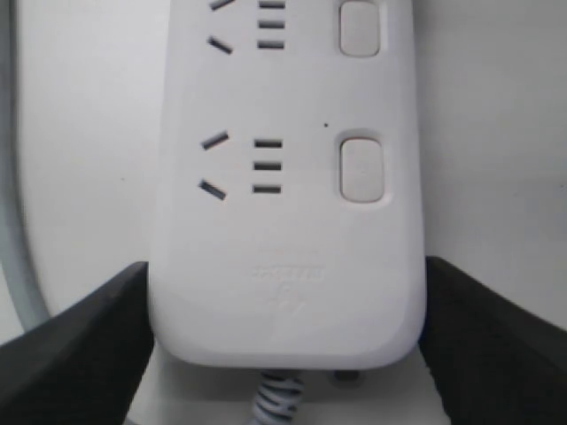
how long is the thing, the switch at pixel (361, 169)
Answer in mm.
17 mm

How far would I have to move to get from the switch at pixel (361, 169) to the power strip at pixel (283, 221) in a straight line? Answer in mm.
24 mm

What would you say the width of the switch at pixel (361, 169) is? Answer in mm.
11 mm

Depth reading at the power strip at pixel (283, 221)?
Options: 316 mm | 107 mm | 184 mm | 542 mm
107 mm

